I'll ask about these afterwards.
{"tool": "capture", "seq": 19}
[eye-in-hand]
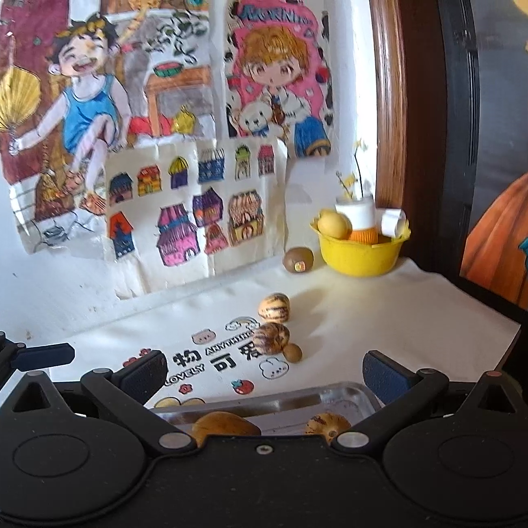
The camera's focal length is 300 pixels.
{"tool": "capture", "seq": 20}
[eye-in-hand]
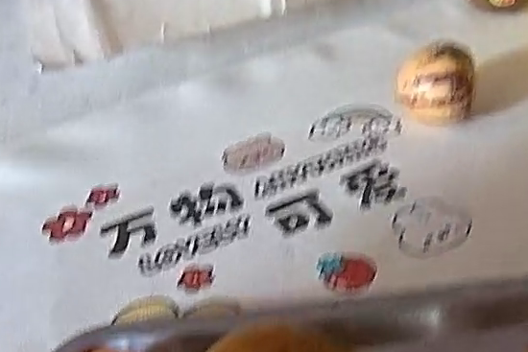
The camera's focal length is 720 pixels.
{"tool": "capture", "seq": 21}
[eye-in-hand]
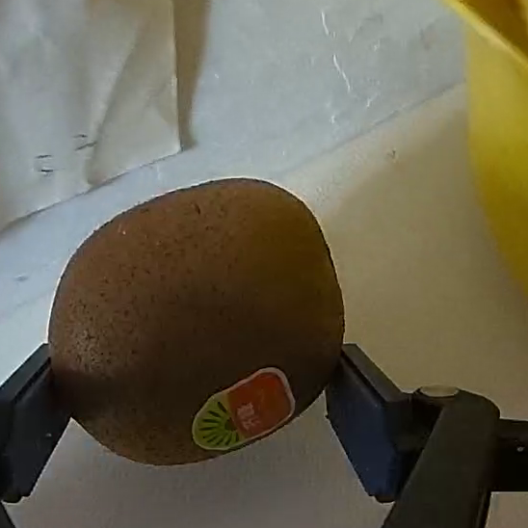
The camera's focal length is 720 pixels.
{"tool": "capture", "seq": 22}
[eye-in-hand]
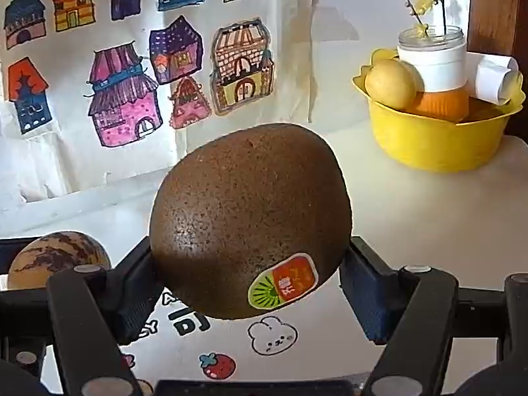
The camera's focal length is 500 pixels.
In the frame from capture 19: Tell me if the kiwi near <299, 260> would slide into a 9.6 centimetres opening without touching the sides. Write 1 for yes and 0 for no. 1
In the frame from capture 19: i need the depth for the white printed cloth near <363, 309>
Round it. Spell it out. fifty-two centimetres
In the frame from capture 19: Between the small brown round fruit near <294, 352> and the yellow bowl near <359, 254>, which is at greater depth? the yellow bowl
